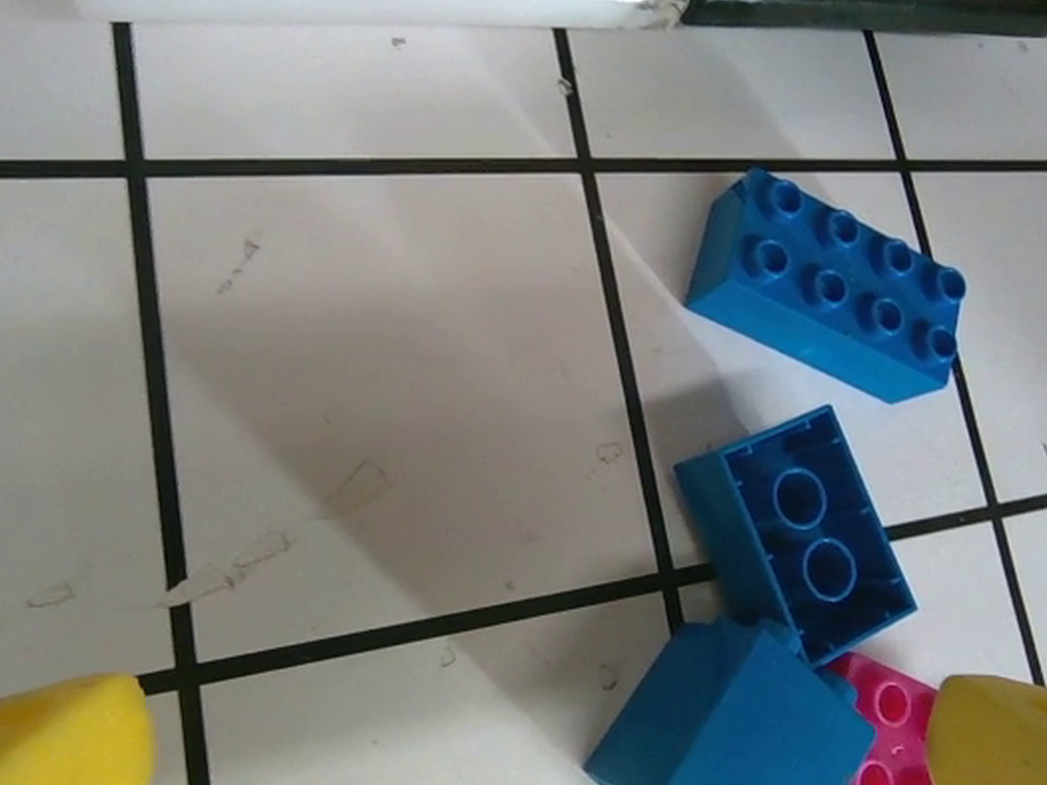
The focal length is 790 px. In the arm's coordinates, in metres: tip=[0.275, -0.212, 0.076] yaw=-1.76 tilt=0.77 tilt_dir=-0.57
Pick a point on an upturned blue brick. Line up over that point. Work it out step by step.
Upturned blue brick: at (800, 532)
Where the gripper would land: (419, 675)
Error right in the picture ≈ 0.077 m
Error up in the picture ≈ 0.029 m
Picture right, in the arm's axes = (cos(yaw), sin(yaw)) = (cos(-1.76), sin(-1.76)) = (-0.188, -0.982)
Picture up, in the arm's axes = (-sin(yaw), cos(yaw)) = (0.982, -0.188)
Move = error right * picture right + error up * picture up = 0.077 * (-0.188, -0.982) + 0.029 * (0.982, -0.188) = (0.014, -0.081) m
New position = tip + move = (0.275, -0.212) + (0.014, -0.081) = (0.289, -0.293) m
Length of the move = sqrt(0.014^2 + (-0.081)^2) = 0.082 m
Lined up to begin with (within 0.02 m)? 0.082 >= 0.02, so no
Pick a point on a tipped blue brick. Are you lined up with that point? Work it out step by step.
Tipped blue brick: at (730, 752)
Where the gripper would land: (419, 675)
Error right in the picture ≈ 0.049 m
Error up in the picture ≈ -0.012 m
Picture right, in the arm's axes = (cos(yaw), sin(yaw)) = (cos(-1.76), sin(-1.76)) = (-0.188, -0.982)
Picture up, in the arm's axes = (-sin(yaw), cos(yaw)) = (0.982, -0.188)
Move = error right * picture right + error up * picture up = 0.049 * (-0.188, -0.982) + (-0.012) * (0.982, -0.188) = (-0.021, -0.046) m
New position = tip + move = (0.275, -0.212) + (-0.021, -0.046) = (0.254, -0.258) m
Length of the move = sqrt((-0.021)^2 + (-0.046)^2) = 0.051 m
Lined up (within 0.02 m)? 0.051 >= 0.02, so no
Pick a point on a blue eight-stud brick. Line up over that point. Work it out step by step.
Blue eight-stud brick: at (826, 286)
Where the gripper would land: (419, 675)
Error right in the picture ≈ 0.087 m
Error up in the picture ≈ 0.086 m
Picture right, in the arm's axes = (cos(yaw), sin(yaw)) = (cos(-1.76), sin(-1.76)) = (-0.188, -0.982)
Picture up, in the arm's axes = (-sin(yaw), cos(yaw)) = (0.982, -0.188)
Move = error right * picture right + error up * picture up = 0.087 * (-0.188, -0.982) + 0.086 * (0.982, -0.188) = (0.068, -0.102) m
New position = tip + move = (0.275, -0.212) + (0.068, -0.102) = (0.343, -0.314) m
Length of the move = sqrt(0.068^2 + (-0.102)^2) = 0.123 m
Lined up to begin with (within 0.02 m)? 0.123 >= 0.02, so no
